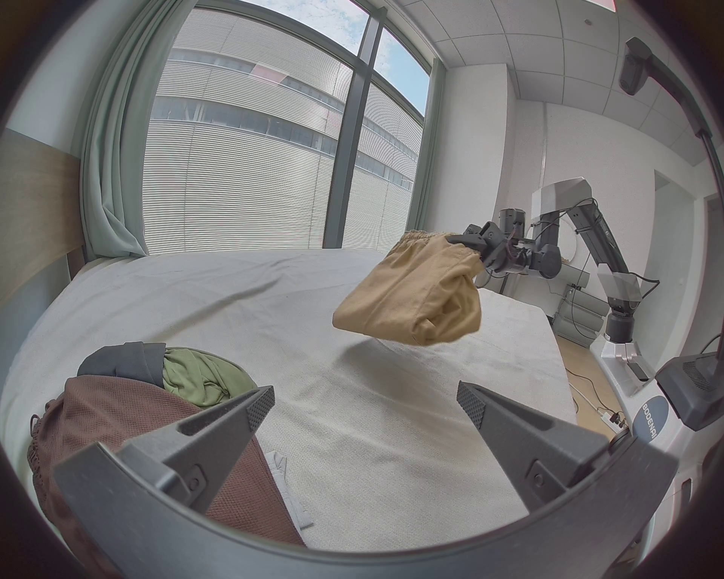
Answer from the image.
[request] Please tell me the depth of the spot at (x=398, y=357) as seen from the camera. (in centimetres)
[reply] 37.4 centimetres
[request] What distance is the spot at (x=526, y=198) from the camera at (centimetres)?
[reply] 186.5 centimetres
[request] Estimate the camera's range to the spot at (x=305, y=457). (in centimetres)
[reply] 16.9 centimetres
